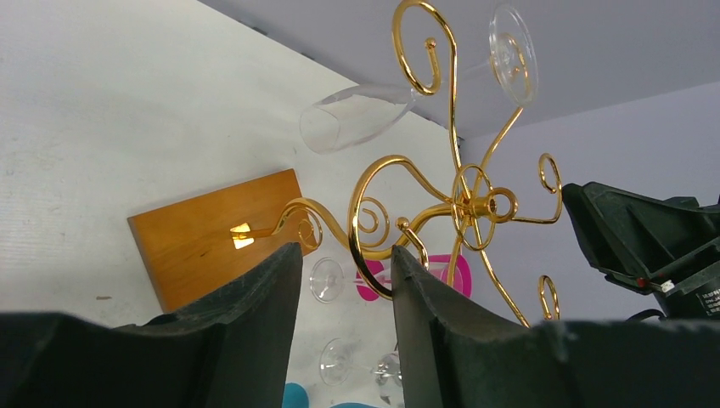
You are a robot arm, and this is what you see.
### For this image, determine the depth of the spot at (249, 287). I need it in cm.
9.5 cm

### Which one is more in the foreground, the spot at (320, 299) or the spot at (385, 331)?
The spot at (320, 299)

### Which one's nearer, the gold curl located at (374, 221) or the spot at (126, 253)?
The spot at (126, 253)

### I need to know which is nearer the camera, the spot at (239, 251) or the spot at (94, 257).
The spot at (94, 257)

### Camera-to-spot at (158, 117) range, in cm?
40.1 cm

### Give me the direct distance from the spot at (249, 287) to the gold curl located at (374, 221). I need it in cm.
54.5 cm

